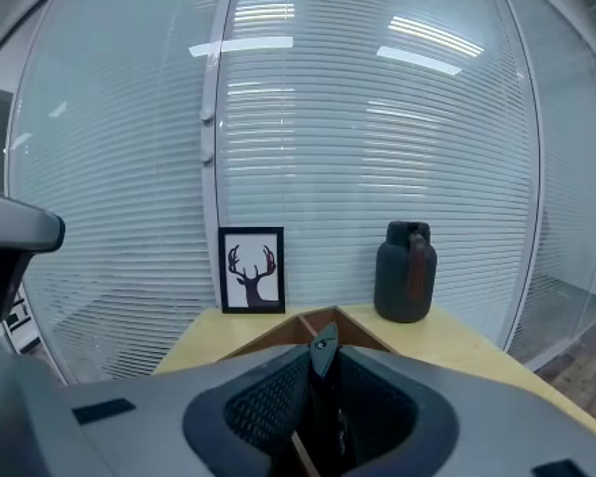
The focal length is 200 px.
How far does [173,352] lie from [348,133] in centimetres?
59.8

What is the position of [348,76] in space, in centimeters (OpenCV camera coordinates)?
(11.4, -41.4, 43.7)

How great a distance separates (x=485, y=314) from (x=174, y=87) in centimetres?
125.1

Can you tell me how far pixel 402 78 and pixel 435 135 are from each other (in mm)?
181

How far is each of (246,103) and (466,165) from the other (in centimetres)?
62.6

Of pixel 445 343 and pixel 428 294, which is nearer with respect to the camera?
pixel 445 343

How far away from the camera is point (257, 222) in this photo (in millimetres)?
511

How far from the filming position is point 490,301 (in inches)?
21.36

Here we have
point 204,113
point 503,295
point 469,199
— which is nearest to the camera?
point 204,113

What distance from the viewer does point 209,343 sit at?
0.36m

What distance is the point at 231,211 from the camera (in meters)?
0.51

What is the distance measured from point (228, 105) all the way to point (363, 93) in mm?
337

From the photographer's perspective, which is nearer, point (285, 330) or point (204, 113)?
point (285, 330)

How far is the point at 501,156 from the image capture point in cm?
44.6

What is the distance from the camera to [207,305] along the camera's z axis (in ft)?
1.79

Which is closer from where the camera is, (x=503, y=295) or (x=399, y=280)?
(x=399, y=280)

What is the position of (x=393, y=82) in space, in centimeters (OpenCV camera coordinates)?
(23.6, -42.0, 43.2)

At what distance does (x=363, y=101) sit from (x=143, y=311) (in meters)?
0.86

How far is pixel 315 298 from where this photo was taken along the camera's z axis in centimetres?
53.6

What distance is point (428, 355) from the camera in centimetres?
28.1

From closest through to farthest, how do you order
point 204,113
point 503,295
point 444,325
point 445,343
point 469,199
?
point 445,343 < point 444,325 < point 204,113 < point 469,199 < point 503,295

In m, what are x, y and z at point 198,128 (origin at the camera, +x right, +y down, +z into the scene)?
(-0.253, -0.274, 0.468)

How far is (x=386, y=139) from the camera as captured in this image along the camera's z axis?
463 millimetres
